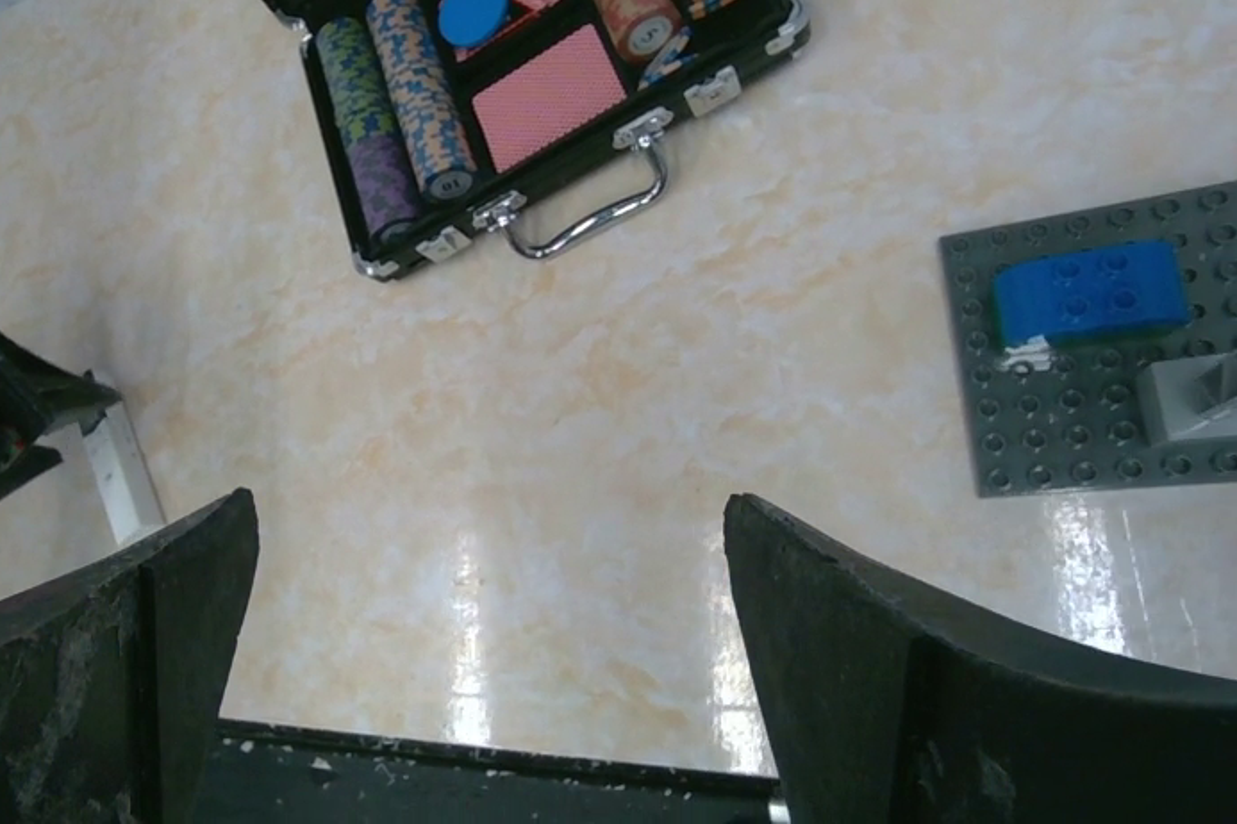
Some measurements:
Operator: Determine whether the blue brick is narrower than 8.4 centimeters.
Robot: yes
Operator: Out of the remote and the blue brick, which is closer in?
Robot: the blue brick
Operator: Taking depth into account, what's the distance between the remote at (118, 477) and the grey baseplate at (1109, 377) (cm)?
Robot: around 63.1 centimeters
